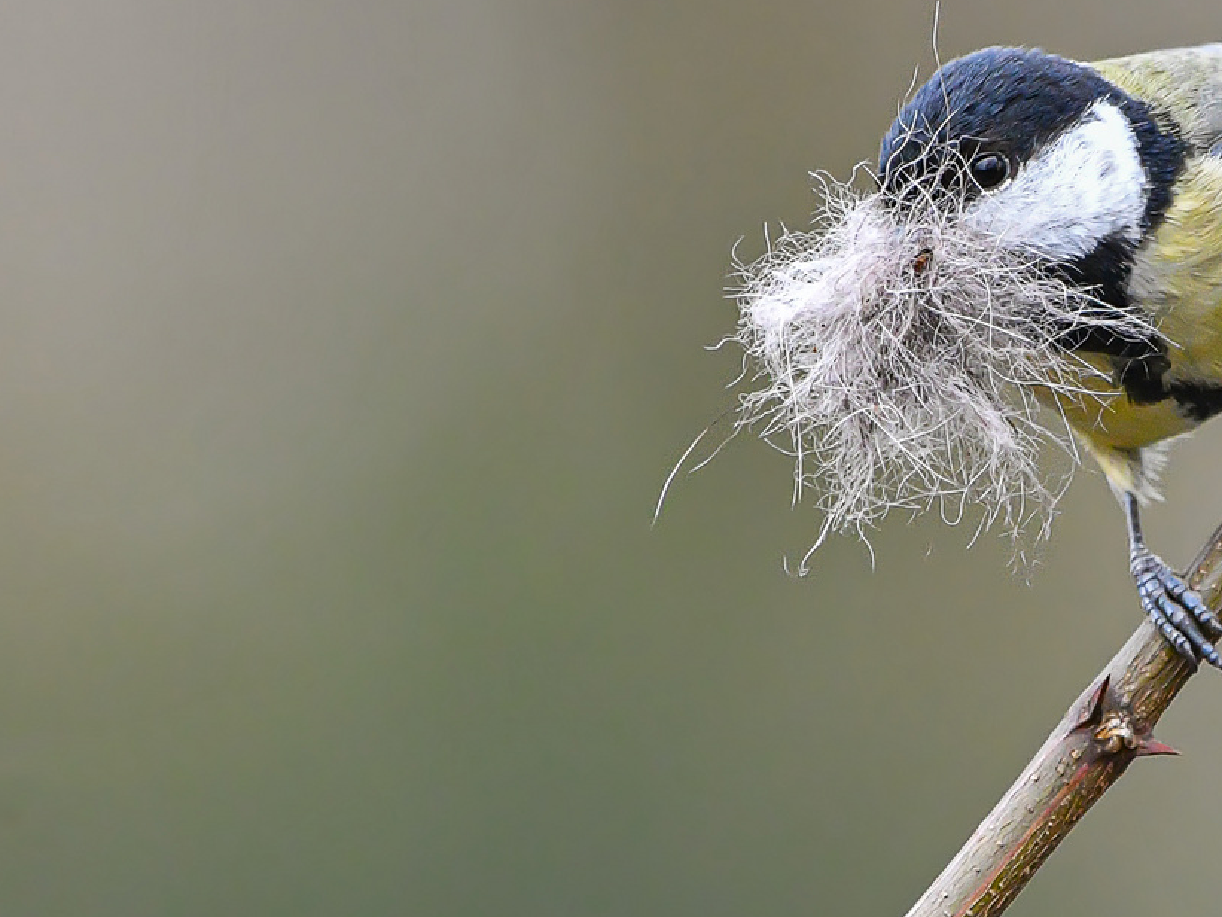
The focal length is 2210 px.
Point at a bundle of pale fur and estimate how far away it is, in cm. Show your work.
Position in the image: (914, 366)
Opposite edges: (770, 250), (1063, 481)
Size in pixels = sqrt((1063 - 770)**2 + (481 - 250)**2) = 373 px
Actual size ~ 3.8 cm
Depth = focal length * actual size / size in pixels = 2210 * 3.8 / 373 = 22.5 cm
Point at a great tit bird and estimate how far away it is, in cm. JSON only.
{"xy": [1160, 231], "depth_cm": 25.8}
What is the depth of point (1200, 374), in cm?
26.4
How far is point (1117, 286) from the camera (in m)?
0.251
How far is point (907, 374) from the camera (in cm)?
22.7
